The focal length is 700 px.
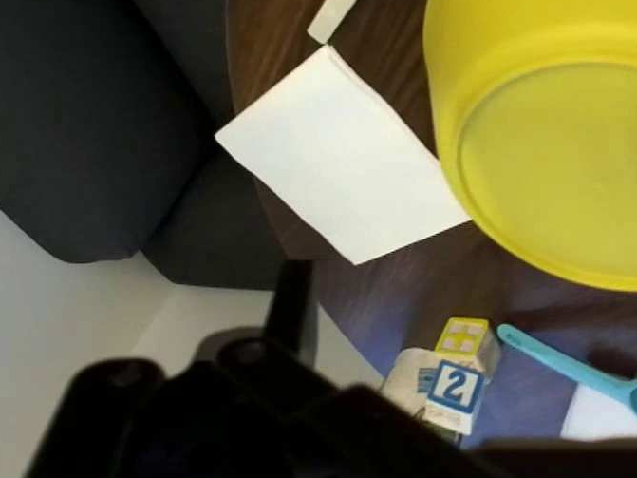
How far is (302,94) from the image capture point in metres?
0.363

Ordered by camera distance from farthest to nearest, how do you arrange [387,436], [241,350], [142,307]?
[142,307] > [241,350] > [387,436]

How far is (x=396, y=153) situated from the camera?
36.3 cm

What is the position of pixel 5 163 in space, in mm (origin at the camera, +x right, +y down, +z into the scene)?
(-598, -146, 1384)

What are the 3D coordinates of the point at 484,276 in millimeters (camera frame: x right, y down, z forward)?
(99, 22, 409)

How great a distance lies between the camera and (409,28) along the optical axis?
30.1cm

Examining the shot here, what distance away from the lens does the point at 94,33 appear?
4.314 ft

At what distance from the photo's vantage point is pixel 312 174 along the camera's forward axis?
16.18 inches

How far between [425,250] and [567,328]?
97 millimetres

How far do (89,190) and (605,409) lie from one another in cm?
116.8

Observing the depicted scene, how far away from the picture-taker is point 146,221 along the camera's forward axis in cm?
150.3

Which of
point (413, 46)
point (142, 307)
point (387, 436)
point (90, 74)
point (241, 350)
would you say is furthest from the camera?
point (142, 307)

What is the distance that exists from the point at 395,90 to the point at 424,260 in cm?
13.0

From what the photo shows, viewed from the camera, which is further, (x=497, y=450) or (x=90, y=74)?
(x=90, y=74)

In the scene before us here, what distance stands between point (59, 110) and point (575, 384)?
3.683 feet

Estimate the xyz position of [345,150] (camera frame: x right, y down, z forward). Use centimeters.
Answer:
(1.5, -4.9, 38.1)

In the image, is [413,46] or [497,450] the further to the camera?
[413,46]

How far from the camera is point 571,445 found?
0.096 m

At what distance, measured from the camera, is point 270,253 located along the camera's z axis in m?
1.481

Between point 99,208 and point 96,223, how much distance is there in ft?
0.123

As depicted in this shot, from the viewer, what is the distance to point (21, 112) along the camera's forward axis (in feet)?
4.251

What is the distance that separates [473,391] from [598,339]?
0.081 metres

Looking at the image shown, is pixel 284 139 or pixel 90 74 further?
pixel 90 74
